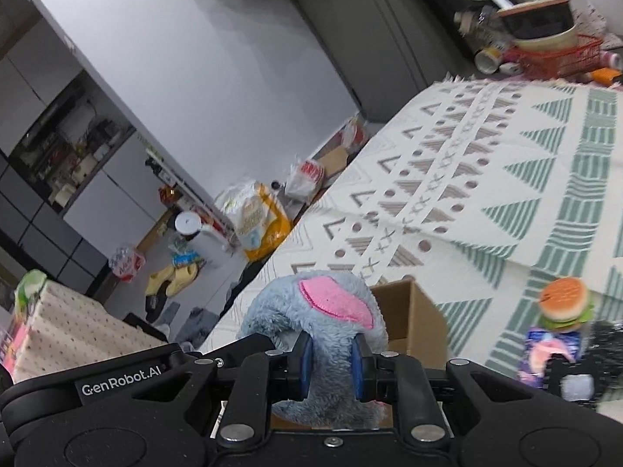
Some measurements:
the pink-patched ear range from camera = 14.4 cm
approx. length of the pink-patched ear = 3.8 cm
